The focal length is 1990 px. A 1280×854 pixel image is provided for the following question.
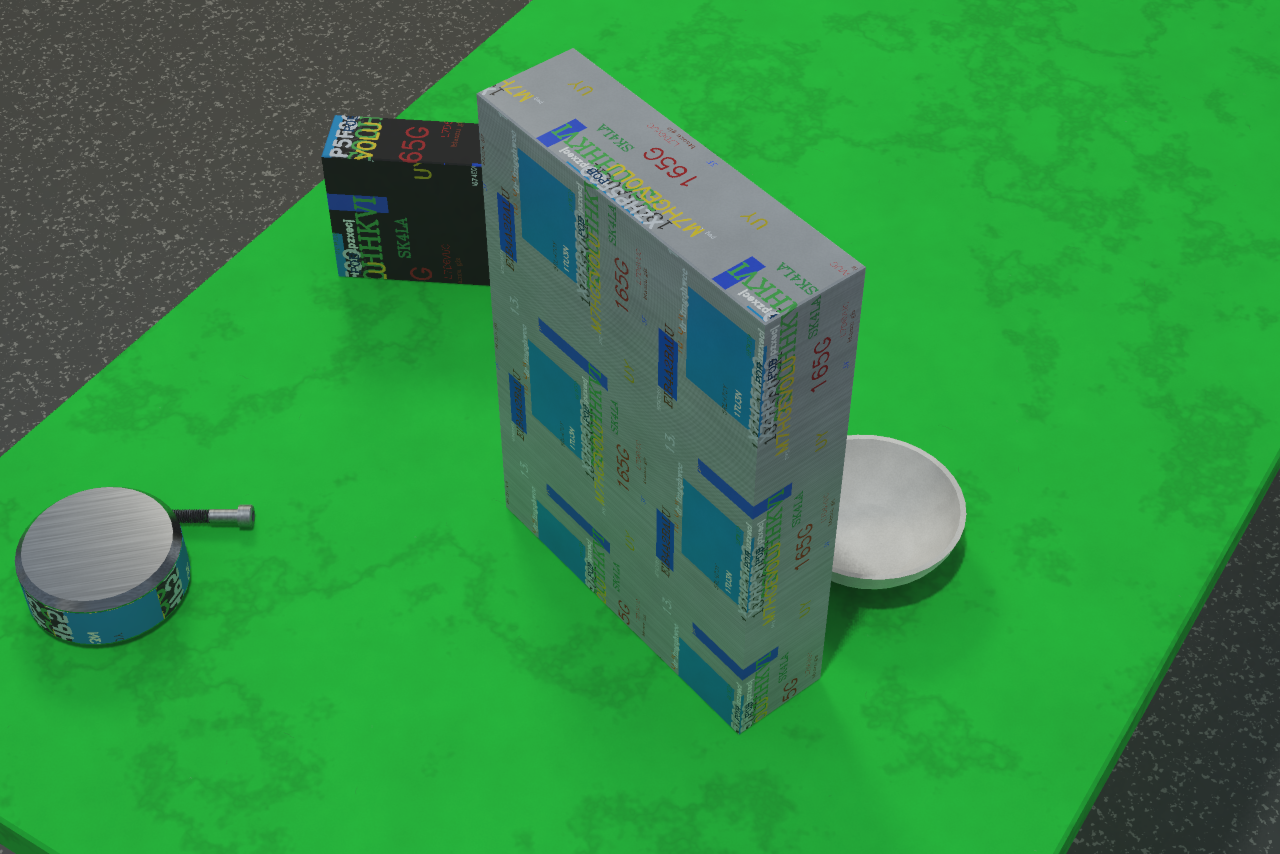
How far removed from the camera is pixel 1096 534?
1074 mm

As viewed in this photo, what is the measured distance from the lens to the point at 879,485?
1085 mm

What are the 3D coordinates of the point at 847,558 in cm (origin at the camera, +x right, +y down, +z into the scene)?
(11.0, 7.0, 105.7)

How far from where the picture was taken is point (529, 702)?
0.997m

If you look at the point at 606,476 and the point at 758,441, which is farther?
the point at 606,476

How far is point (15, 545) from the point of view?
106.8 cm

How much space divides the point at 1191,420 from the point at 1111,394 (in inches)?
1.85

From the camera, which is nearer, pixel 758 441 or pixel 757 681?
pixel 758 441

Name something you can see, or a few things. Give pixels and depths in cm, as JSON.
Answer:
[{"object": "can", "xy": [103, 565], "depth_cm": 101.3}, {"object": "box", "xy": [668, 379], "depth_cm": 86.7}]

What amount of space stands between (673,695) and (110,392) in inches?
15.26

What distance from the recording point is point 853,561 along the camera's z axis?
3.464 feet

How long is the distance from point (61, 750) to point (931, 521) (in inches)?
18.21

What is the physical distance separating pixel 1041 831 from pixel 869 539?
7.54 inches

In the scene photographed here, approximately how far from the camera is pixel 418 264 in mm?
1203

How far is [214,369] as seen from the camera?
1161mm

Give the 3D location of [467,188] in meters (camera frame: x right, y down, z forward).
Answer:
(-0.100, -0.139, 1.156)

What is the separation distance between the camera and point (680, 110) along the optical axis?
4.371ft

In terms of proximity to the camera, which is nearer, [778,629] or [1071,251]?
[778,629]
